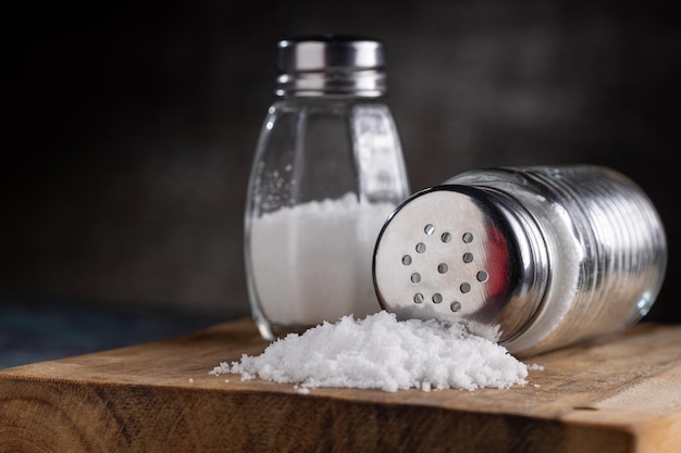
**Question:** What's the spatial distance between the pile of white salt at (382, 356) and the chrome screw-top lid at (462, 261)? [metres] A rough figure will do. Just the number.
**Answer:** 0.04

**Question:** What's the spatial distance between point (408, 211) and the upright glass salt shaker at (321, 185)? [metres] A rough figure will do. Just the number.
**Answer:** 0.06

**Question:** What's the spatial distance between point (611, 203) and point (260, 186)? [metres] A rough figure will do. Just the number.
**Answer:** 0.11

